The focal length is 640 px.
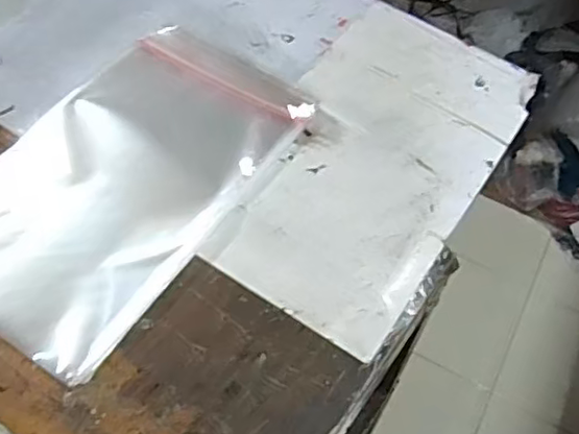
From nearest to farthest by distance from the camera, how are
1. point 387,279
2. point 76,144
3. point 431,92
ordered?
1. point 387,279
2. point 76,144
3. point 431,92

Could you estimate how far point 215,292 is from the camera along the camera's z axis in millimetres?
644

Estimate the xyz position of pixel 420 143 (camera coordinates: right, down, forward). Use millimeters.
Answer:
(157, -88, 752)

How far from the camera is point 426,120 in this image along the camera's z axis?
2.538 feet

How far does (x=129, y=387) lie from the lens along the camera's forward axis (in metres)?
0.586

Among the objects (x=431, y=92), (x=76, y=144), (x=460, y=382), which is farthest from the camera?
(x=460, y=382)

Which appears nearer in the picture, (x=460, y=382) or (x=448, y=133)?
(x=448, y=133)

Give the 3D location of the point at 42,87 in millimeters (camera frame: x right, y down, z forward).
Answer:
(-306, -161, 806)

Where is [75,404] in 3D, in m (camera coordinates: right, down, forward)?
(-0.187, 0.164, 0.575)

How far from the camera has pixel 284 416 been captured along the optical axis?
573 mm

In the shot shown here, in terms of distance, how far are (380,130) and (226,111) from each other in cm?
18.4

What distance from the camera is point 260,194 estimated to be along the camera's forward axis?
70.2 centimetres

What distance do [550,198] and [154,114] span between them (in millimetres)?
1252

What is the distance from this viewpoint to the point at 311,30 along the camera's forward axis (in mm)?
855

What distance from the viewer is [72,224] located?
0.661 meters

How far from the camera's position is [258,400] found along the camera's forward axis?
58.1cm

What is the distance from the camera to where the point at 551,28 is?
187.3 centimetres

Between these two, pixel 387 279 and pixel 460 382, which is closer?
pixel 387 279

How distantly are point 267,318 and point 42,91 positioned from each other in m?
0.417

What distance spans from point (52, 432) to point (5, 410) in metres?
0.049

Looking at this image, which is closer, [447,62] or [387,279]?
[387,279]

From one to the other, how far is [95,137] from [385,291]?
1.191 feet

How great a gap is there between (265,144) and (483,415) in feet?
3.272
